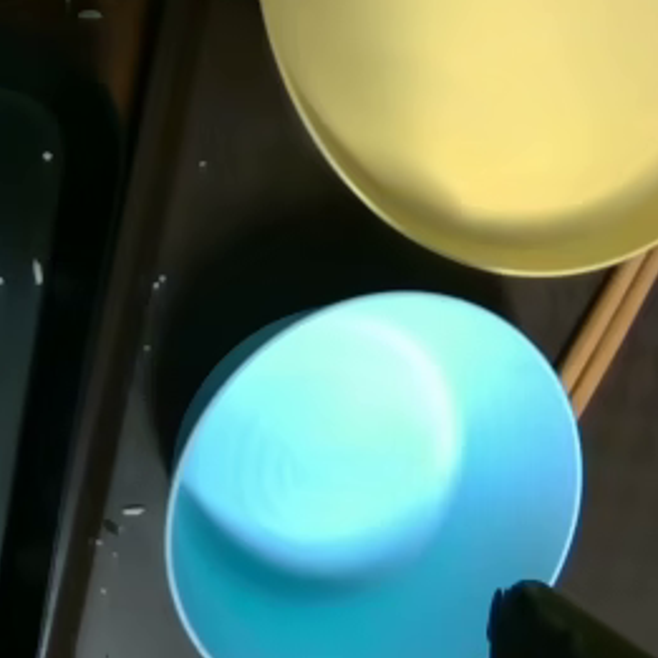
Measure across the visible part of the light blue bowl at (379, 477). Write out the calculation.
Physical size ~ 11.5 cm
Edges: (170, 506), (578, 506)
Apparent size = 578 - 170 = 408 px
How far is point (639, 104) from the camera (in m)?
0.262
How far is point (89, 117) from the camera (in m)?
0.208
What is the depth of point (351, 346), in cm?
24.7
